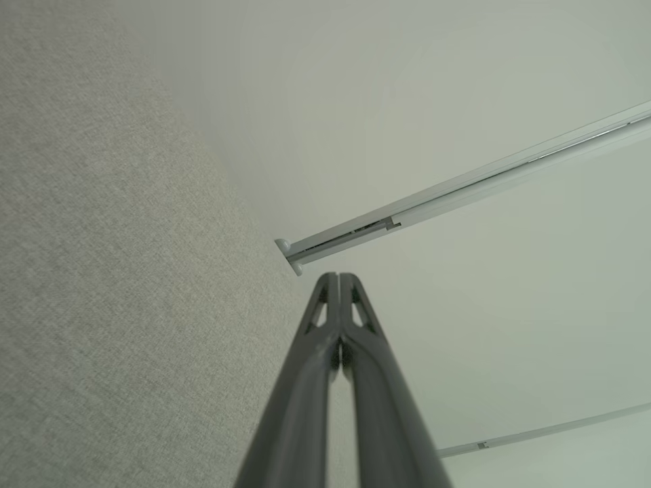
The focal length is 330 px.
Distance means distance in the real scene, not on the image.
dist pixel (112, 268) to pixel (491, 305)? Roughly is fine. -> Roughly 87 centimetres in a straight line.
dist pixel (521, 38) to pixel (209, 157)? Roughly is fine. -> Roughly 57 centimetres in a straight line.
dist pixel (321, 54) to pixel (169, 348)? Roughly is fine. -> Roughly 58 centimetres in a straight line.
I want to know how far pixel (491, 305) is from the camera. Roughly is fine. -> 85 centimetres or so.
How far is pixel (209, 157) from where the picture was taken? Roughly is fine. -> 38 centimetres.
